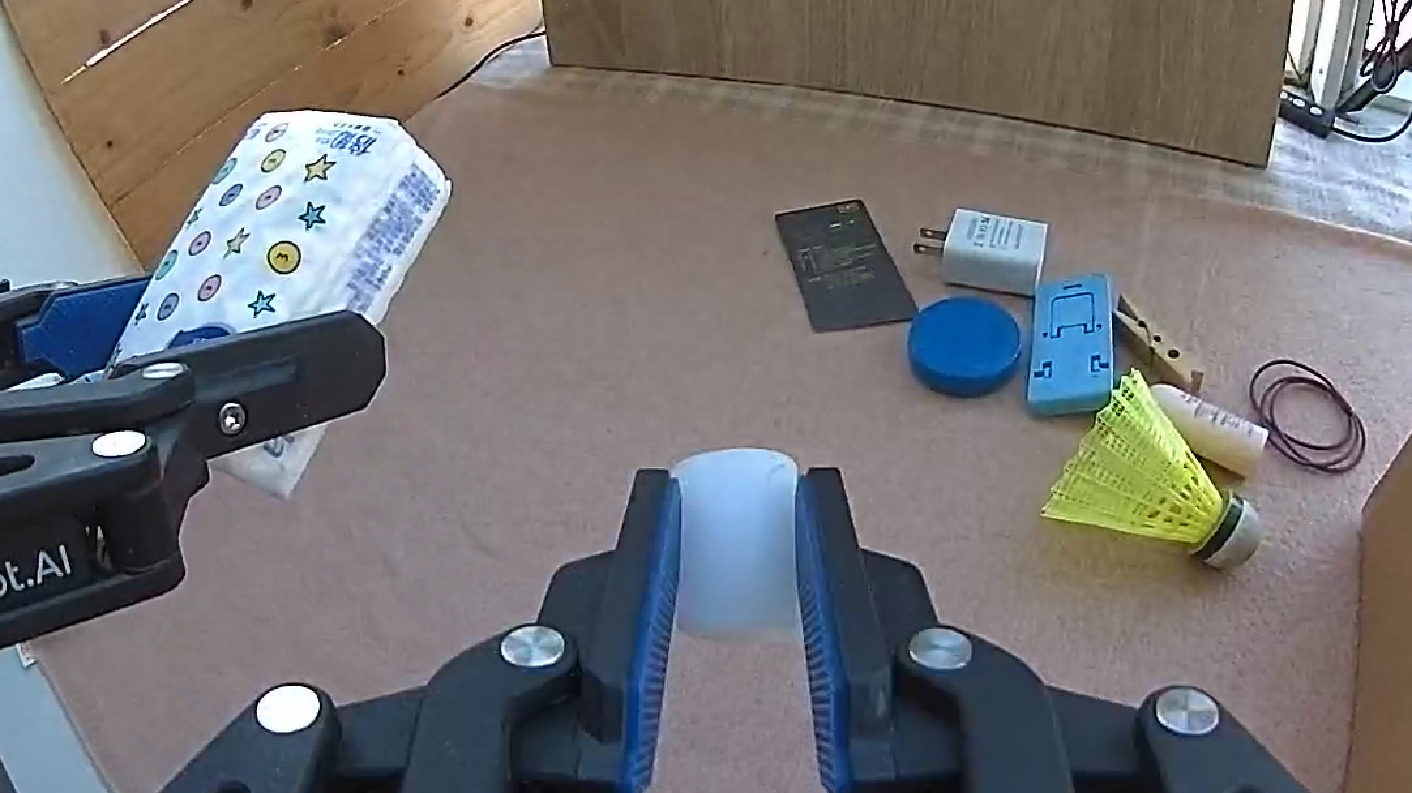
Q1. Someone told to hand over the right one of the small white cap-like cylinder at (734, 491) and the blue cap at (959, 344), as seen in this photo, gives the small white cap-like cylinder at (734, 491). Was that wrong?
a) no
b) yes
A1. b

Q2. Consider two statements: the blue cap at (959, 344) is to the right of the star-patterned tissue pack, and the blue cap at (959, 344) is to the left of the star-patterned tissue pack. Which statement holds, the second claim or the first claim?
a) the second claim
b) the first claim
A2. b

Q3. If depth is the z coordinate along the optical axis, pointing away from the lens, is the depth of the blue cap at (959, 344) higher than that of the star-patterned tissue pack?
a) yes
b) no
A3. a

Q4. In a horizontally flipped copy of this photo, which side would the star-patterned tissue pack be on compared with the small white cap-like cylinder at (734, 491), left or right?
a) left
b) right
A4. b

Q5. If a horizontal line sweeps down the photo from its top edge, which would it touch first, the small white cap-like cylinder at (734, 491) or the star-patterned tissue pack?
a) the small white cap-like cylinder
b) the star-patterned tissue pack
A5. b

Q6. Would the star-patterned tissue pack need a longer hook than the blue cap at (959, 344) to pull it in to the camera?
a) yes
b) no
A6. b

